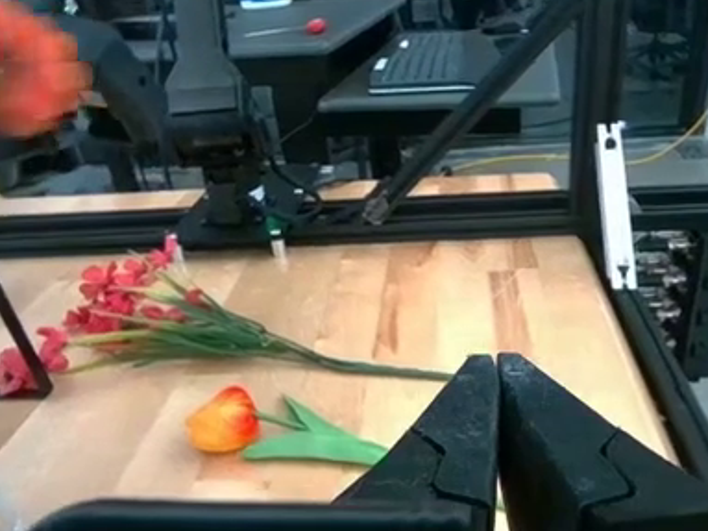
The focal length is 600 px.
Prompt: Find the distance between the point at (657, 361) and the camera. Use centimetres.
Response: Looks like 40.0 centimetres.

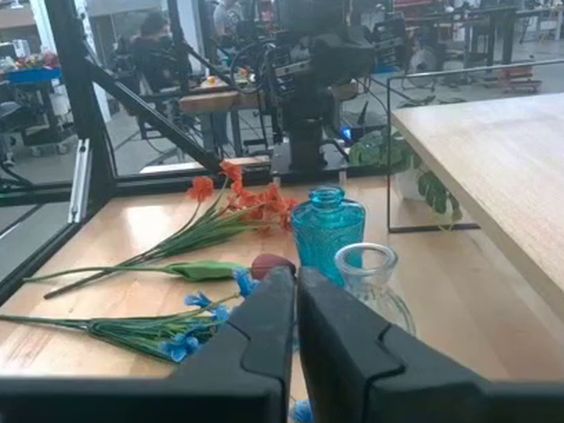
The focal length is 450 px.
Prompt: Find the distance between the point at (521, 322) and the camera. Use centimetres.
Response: Looks like 37.3 centimetres.

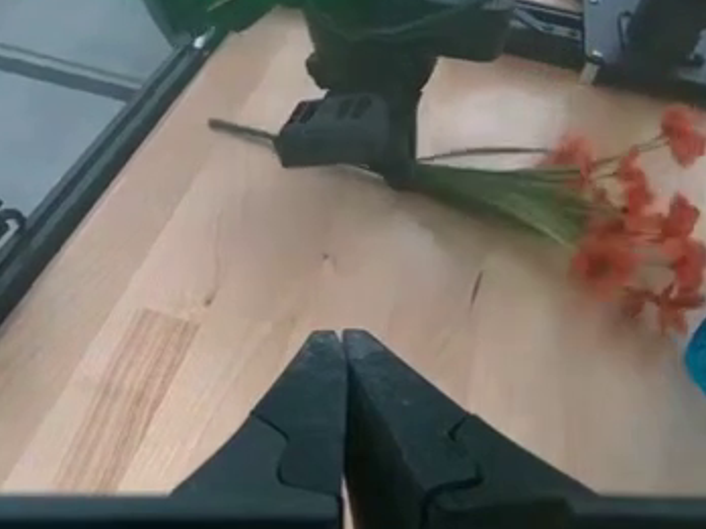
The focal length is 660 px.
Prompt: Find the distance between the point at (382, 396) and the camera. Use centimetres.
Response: Looks like 8.2 centimetres.

